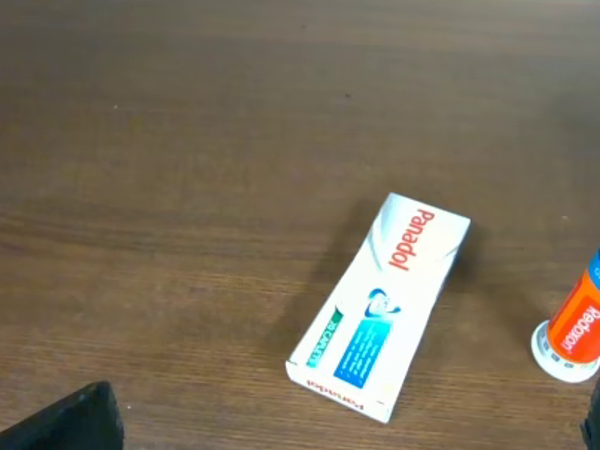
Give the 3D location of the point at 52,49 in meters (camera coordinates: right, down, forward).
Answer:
(-0.225, -0.161, 0.476)

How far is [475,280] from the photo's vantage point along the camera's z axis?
10.64 inches

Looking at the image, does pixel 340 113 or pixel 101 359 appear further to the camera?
pixel 340 113

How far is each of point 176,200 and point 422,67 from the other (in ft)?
0.819

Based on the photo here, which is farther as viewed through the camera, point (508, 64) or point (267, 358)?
point (508, 64)

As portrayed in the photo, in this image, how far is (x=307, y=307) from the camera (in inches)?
10.48

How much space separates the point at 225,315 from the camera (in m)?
0.267

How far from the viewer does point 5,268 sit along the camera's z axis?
300 mm

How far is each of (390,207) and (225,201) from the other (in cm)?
11.4

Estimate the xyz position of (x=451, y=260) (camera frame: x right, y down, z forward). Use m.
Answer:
(0.080, 0.018, 0.246)

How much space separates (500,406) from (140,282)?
20.4 cm

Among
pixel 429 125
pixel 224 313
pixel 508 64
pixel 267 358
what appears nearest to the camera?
pixel 267 358

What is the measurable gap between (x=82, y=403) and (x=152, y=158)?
0.292 meters

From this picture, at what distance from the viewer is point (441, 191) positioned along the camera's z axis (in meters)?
0.322

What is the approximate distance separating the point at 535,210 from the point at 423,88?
6.18 inches

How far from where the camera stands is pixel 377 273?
0.241 metres

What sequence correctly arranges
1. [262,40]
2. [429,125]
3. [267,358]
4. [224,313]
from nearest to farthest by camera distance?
[267,358] → [224,313] → [429,125] → [262,40]

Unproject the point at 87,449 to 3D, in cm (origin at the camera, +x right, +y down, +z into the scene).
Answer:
(-3.7, 3.9, 8.8)

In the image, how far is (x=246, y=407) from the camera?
9.09 inches

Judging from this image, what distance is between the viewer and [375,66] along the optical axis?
43.5 centimetres

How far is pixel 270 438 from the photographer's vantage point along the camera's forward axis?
8.67 inches

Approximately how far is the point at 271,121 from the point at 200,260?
141 mm

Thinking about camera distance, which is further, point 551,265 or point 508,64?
point 508,64
